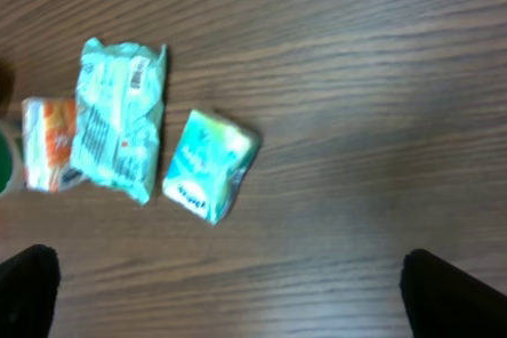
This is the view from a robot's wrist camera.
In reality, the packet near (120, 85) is 6.8 centimeters wide.
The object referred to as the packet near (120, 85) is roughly 12.1 centimeters long.
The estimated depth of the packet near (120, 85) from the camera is 30.2 centimeters.
